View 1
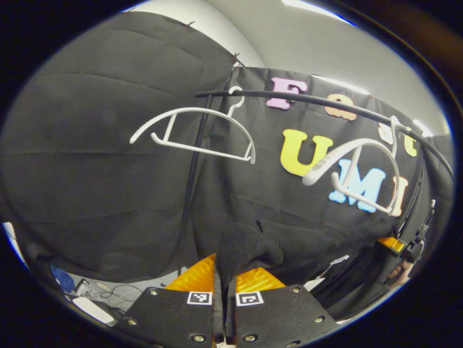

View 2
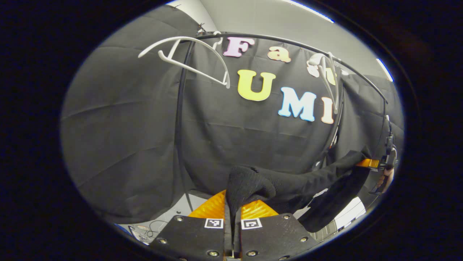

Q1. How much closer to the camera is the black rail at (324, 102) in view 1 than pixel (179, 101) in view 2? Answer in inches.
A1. 4.2

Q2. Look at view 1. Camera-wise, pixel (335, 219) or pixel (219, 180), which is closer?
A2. pixel (335, 219)

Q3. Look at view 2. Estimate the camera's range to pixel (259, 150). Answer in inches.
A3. 36.8

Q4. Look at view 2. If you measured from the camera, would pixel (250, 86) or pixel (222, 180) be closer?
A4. pixel (250, 86)

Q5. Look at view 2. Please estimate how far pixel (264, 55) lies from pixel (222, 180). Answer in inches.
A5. 57.7

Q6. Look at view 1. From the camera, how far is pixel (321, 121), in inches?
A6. 34.8

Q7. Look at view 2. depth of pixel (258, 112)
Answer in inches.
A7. 35.1

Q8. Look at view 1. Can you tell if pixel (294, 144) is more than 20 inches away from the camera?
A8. yes

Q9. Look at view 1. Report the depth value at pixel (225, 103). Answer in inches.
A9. 43.0

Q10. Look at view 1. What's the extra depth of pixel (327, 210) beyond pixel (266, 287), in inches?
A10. 27.4

